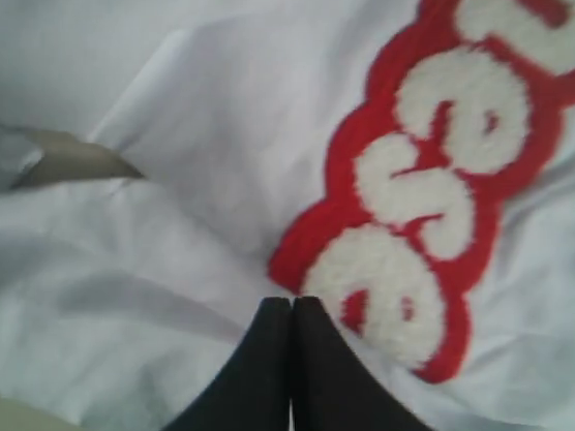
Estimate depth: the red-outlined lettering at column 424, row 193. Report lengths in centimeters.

17.8 centimeters

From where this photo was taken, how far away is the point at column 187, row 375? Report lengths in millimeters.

190 millimeters

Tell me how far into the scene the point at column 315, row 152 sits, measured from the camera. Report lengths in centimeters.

17.6 centimeters

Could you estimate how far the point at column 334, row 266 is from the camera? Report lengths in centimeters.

18.4 centimeters

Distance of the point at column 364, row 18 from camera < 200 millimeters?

yep

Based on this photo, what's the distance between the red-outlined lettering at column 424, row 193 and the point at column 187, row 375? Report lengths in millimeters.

108 millimeters

